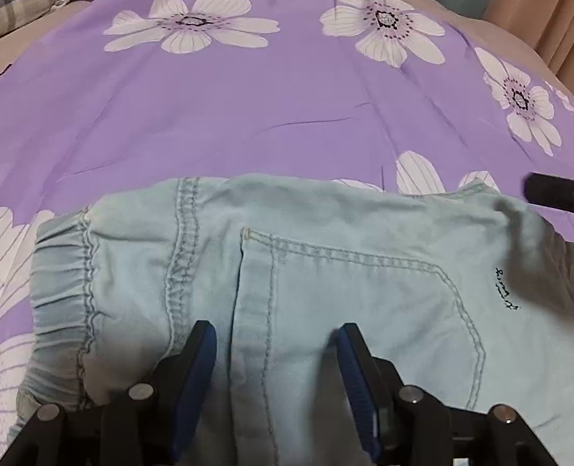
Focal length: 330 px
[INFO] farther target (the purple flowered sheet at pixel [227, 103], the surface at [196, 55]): surface at [196, 55]
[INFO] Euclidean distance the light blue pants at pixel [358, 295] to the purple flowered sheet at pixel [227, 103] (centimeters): 19
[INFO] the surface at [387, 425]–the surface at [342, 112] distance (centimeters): 26
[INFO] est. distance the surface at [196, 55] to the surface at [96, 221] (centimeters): 26
